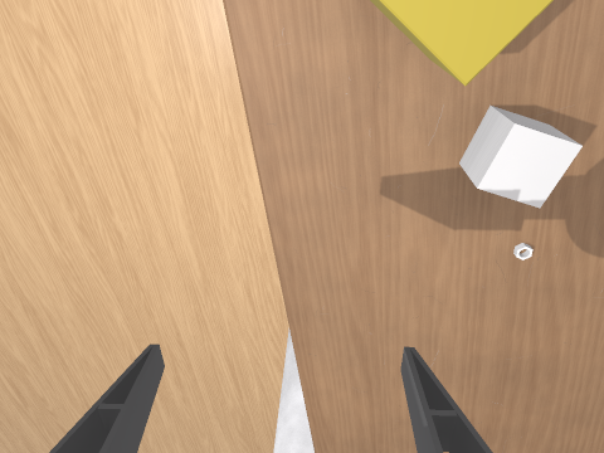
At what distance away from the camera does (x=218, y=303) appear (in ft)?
4.267

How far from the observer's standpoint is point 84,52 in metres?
0.953

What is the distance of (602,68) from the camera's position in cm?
23.4

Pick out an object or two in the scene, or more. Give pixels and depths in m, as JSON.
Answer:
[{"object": "nut", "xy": [522, 254], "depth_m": 0.293}, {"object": "cube", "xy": [517, 156], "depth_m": 0.223}]

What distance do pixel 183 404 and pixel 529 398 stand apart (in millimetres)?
1444

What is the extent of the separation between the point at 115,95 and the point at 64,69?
0.124m

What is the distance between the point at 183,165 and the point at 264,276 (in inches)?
15.57

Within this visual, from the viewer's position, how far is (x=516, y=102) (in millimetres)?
246

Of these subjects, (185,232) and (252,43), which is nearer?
(252,43)

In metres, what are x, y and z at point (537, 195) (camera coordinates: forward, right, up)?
(0.233, 0.128, 0.017)

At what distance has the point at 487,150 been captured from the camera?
234 millimetres

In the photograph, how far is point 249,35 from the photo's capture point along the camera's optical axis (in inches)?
9.28

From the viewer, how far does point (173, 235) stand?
1.187m

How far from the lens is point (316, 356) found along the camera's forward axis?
0.356 meters

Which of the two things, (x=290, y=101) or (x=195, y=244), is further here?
(x=195, y=244)

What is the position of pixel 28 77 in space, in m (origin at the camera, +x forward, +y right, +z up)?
(0.988, -0.656, 0.357)

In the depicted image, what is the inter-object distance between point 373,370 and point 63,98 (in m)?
1.011

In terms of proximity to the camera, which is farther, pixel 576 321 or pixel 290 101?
pixel 576 321
